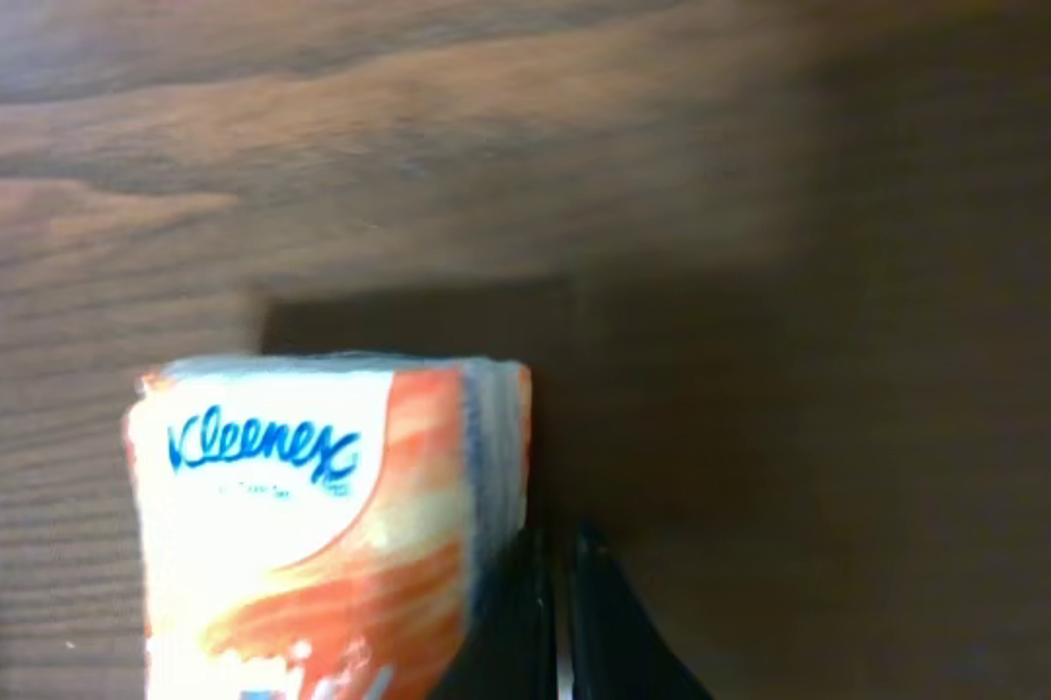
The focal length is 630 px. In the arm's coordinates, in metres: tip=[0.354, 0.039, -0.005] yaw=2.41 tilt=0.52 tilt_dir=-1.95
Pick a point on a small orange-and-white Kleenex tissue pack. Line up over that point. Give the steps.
Small orange-and-white Kleenex tissue pack: pixel (329, 467)
Going straight down, the gripper lands at: (551, 563)
Error right in the image ≈ -0.021 m
Error up in the image ≈ 0.019 m
Image right, in the arm's axes = (cos(yaw), sin(yaw)) = (cos(2.41), sin(2.41)) = (-0.744, 0.668)
Image up, in the arm's axes = (-sin(yaw), cos(yaw)) = (-0.668, -0.744)
Move = error right × image right + error up × image up = -0.021 × (-0.744, 0.668) + 0.019 × (-0.668, -0.744) = (0.003, -0.028) m
Target = tip + move = (0.354, 0.039) + (0.003, -0.028) = (0.357, 0.011) m
Length of the move = √(0.003² + (-0.028)²) = 0.028 m
Lined up already (within 0.02 m)? 0.028 ≥ 0.02, so no
